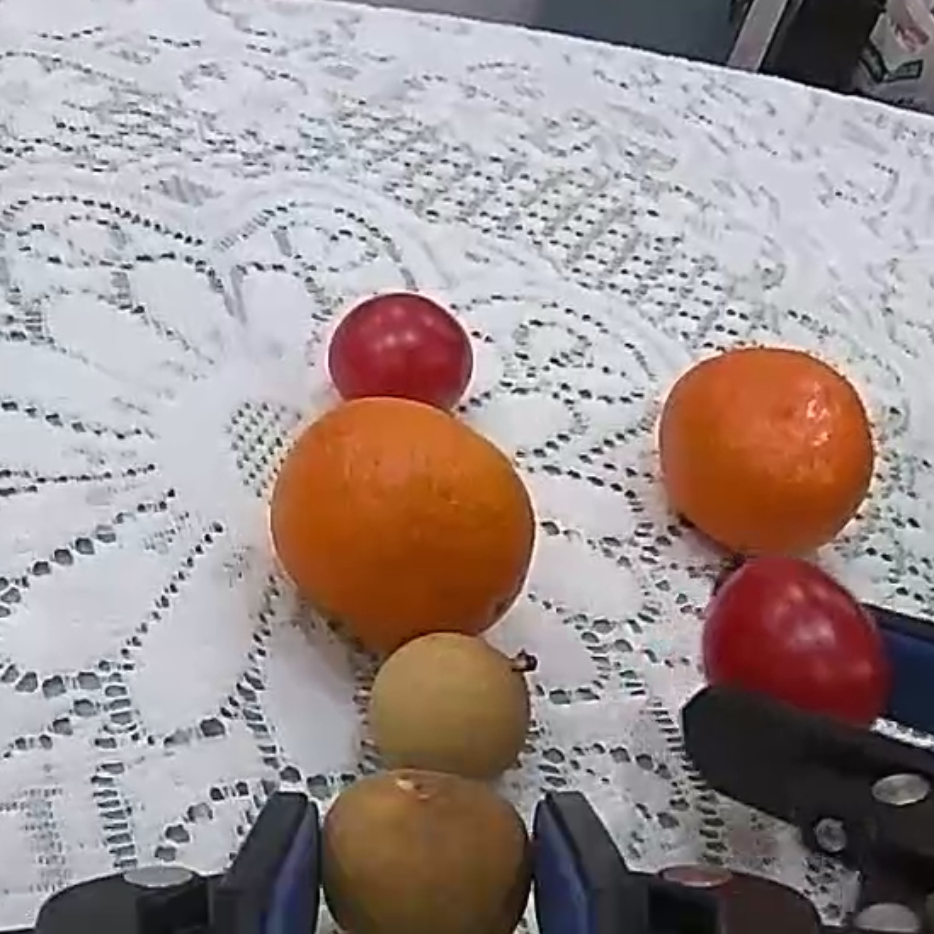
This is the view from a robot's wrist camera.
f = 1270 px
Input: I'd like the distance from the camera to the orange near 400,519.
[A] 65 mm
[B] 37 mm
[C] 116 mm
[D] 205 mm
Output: D
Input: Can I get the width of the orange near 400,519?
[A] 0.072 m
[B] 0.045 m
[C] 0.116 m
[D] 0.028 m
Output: B
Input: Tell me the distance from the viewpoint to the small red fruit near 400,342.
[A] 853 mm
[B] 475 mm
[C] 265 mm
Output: C
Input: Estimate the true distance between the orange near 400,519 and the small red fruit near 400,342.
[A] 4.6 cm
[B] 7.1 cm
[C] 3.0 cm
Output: B
